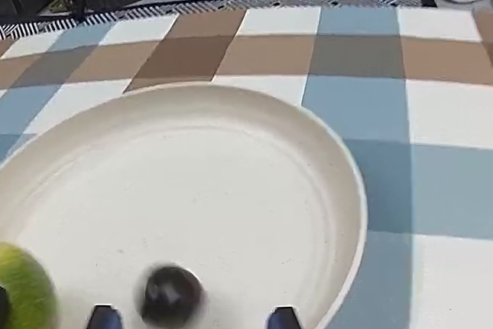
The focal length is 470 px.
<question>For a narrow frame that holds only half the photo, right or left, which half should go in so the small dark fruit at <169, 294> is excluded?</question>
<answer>Right.</answer>
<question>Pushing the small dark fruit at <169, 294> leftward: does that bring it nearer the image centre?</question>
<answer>No.</answer>
